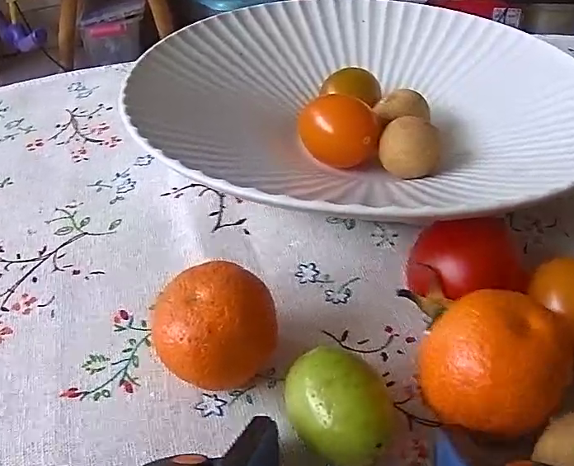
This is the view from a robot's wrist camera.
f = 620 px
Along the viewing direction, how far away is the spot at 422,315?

I'd estimate 0.195 metres.

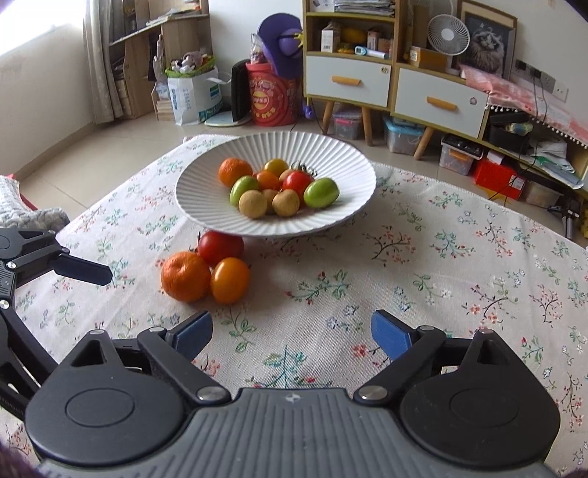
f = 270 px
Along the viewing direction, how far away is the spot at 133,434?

I'd estimate 0.035 metres.

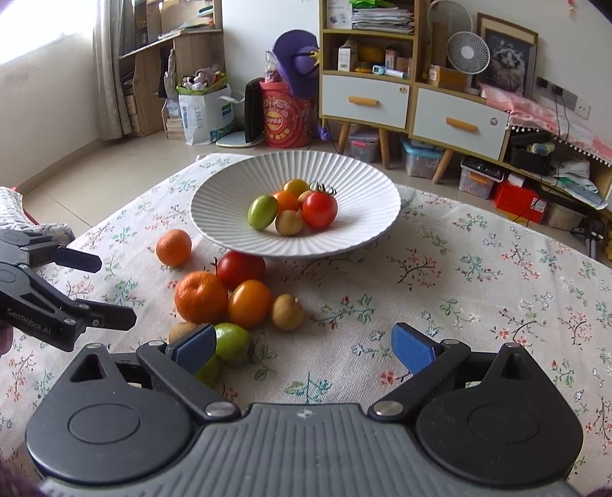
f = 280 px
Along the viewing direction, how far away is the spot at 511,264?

I'd estimate 0.249 metres.

